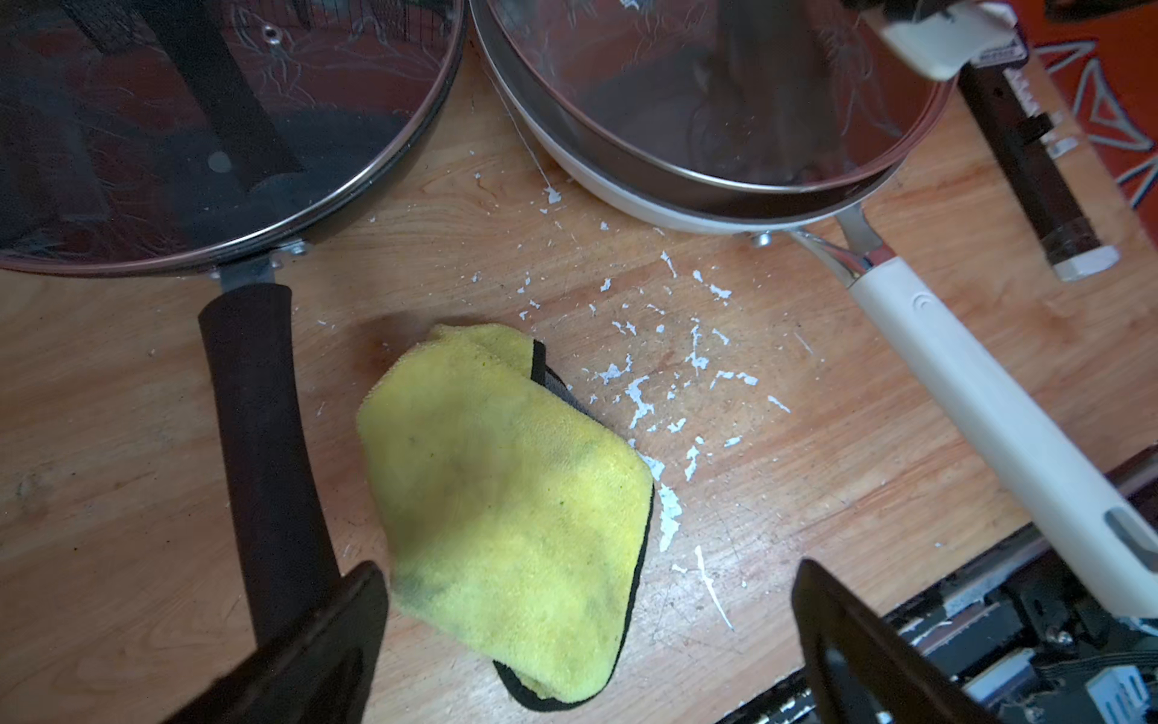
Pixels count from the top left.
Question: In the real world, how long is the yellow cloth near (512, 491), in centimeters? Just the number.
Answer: 18.2

